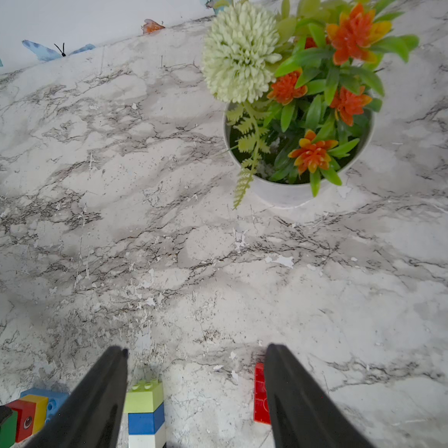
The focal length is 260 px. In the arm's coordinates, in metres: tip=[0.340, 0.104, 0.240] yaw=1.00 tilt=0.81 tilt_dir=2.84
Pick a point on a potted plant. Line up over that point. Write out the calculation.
Potted plant: at (297, 106)
Where the gripper would land: (242, 323)
Gap right in the picture ≈ 0.064 m
Gap up in the picture ≈ 0.163 m
Picture right, in the arm's axes = (cos(yaw), sin(yaw)) = (cos(1.00), sin(1.00)) = (0.540, 0.841)
Picture up, in the arm's axes = (-sin(yaw), cos(yaw)) = (-0.841, 0.540)
Move = gap right × picture right + gap up × picture up = 0.064 × (0.540, 0.841) + 0.163 × (-0.841, 0.540) = (-0.103, 0.142) m
New position = tip + move = (0.340, 0.104) + (-0.103, 0.142) = (0.237, 0.246) m
Length of the move = √((-0.103)² + 0.142²) = 0.175 m
Lined up already (within 0.02 m)? 0.175 ≥ 0.02, so no
